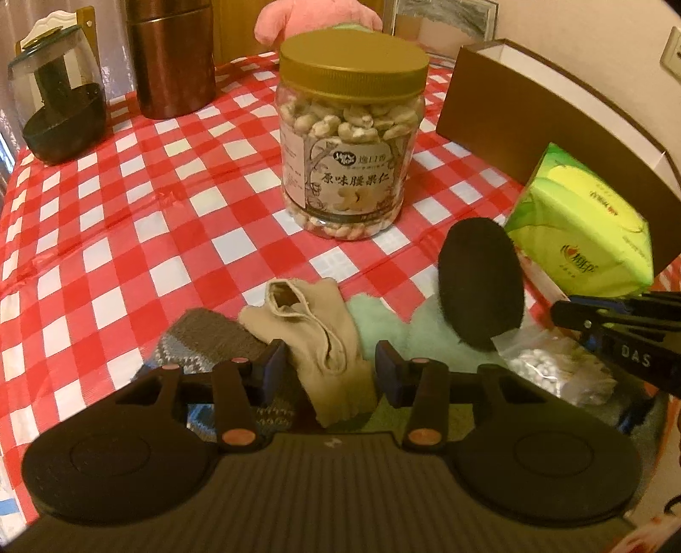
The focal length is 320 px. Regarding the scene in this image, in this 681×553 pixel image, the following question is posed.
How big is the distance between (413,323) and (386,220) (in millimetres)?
97

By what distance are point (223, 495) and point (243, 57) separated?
1.942ft

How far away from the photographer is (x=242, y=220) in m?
0.249

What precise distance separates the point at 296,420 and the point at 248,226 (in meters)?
0.155

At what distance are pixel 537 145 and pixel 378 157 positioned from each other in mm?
219

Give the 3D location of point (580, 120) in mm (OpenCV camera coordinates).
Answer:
(244, -146, 214)

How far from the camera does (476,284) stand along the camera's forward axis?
18.3cm

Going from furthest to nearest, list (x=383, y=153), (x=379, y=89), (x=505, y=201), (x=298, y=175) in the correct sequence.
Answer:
(x=505, y=201)
(x=298, y=175)
(x=383, y=153)
(x=379, y=89)

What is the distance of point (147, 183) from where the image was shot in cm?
26.4

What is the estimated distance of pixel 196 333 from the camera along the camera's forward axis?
0.165 meters

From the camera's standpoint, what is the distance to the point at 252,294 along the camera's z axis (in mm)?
213

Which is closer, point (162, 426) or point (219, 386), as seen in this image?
point (162, 426)

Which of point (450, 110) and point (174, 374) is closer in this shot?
point (174, 374)

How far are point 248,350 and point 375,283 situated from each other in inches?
4.18

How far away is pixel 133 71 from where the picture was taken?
28.3cm

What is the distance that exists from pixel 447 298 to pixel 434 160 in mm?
194

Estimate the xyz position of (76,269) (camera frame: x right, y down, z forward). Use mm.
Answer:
(-214, 1, 202)

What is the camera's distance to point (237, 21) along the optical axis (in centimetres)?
39.3

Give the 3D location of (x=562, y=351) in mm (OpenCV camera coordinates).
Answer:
(150, 54, 161)

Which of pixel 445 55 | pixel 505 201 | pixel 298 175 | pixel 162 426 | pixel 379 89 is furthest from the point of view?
pixel 445 55

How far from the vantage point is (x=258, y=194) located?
0.875 feet

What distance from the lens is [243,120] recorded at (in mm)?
332

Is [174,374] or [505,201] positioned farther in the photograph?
[505,201]
